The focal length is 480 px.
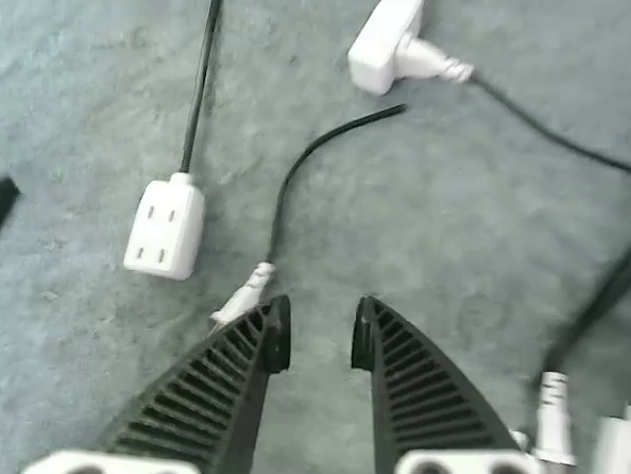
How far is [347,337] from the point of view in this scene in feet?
0.786

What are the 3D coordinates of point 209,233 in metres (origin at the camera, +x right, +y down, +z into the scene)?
(-0.058, -0.002, 0.265)

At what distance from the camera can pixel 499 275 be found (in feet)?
0.765

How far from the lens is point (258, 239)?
26.0 centimetres

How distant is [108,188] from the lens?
0.927 feet

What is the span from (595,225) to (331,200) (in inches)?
5.18

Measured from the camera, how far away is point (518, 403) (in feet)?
0.717

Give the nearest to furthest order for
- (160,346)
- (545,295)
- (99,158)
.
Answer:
(545,295) → (160,346) → (99,158)

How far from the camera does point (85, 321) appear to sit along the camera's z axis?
10.49 inches

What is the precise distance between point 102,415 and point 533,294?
226 millimetres

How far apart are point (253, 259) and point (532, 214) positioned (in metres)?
0.146

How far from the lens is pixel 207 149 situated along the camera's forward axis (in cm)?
27.7

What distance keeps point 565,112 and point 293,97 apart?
0.147m

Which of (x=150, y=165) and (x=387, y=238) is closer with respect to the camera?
(x=387, y=238)

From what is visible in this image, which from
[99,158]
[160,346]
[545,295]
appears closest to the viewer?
[545,295]

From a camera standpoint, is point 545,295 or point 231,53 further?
point 231,53

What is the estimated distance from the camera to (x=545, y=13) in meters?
0.262

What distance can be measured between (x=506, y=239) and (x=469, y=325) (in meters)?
0.047

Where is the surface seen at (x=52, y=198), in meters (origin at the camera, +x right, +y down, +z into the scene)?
(-0.154, -0.023, 0.287)

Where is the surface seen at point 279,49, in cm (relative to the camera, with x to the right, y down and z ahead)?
(-2.1, -11.1, 28.5)

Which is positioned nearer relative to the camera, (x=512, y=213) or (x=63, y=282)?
(x=512, y=213)

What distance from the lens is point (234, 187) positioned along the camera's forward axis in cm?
26.9

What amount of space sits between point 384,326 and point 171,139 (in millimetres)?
209
